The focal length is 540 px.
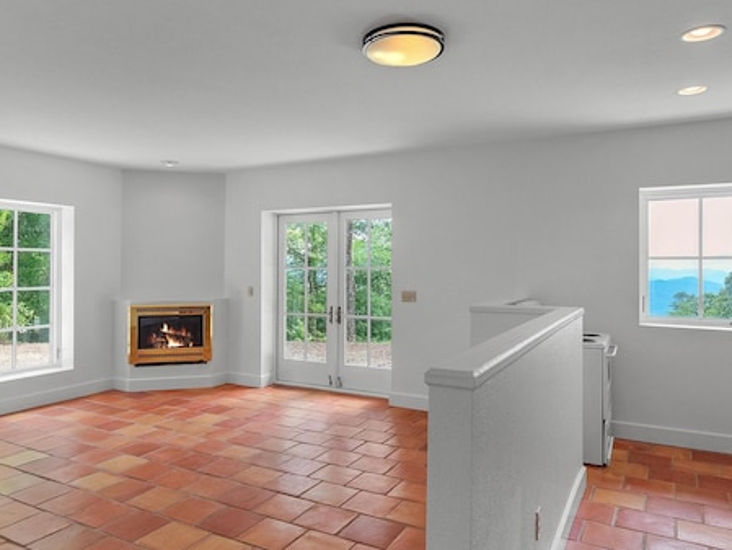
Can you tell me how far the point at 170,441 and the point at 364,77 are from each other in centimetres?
304

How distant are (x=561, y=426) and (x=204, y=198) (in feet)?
15.8

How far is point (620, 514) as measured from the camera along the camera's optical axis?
9.80ft

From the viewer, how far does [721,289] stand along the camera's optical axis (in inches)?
164

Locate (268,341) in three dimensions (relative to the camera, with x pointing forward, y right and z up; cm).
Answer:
(612, -112, -76)

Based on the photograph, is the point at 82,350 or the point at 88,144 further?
the point at 82,350

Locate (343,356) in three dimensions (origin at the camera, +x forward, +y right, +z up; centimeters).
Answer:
(584, -25, -88)

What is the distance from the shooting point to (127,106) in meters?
3.60

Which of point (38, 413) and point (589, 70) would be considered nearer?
point (589, 70)

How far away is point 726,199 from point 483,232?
1842mm

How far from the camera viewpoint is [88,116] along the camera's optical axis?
3.82 meters

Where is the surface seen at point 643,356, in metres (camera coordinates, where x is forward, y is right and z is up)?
(4.26, 2.16, -0.63)

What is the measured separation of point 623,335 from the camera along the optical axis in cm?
431

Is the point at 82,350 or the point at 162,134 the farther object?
the point at 82,350

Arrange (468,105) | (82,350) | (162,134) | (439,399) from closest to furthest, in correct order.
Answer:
(439,399) < (468,105) < (162,134) < (82,350)

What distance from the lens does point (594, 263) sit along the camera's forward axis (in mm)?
4420

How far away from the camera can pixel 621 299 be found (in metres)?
4.32

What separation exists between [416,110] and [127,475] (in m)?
3.10

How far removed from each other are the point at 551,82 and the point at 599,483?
97.6 inches

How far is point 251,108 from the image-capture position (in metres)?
3.69

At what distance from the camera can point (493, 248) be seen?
4825 mm

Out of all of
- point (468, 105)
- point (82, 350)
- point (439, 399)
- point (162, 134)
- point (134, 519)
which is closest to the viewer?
point (439, 399)

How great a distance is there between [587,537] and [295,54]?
2.85 m
